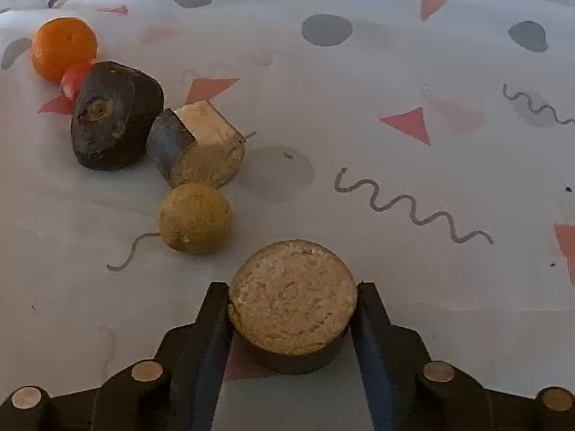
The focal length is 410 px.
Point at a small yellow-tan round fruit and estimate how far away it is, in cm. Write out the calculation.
Pixel: (194, 213)
Edges: (159, 218), (232, 218)
Apparent span = 232 - 159 = 73 px
True span ≈ 2.5 cm
Distance = focal length · true span / apparent span = 410 · 2.5 / 73 = 14.0 cm
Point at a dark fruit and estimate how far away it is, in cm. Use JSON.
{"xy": [120, 102], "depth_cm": 16.0}
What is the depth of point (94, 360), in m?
0.116
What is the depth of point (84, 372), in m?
0.113
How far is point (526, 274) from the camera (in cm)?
13.5
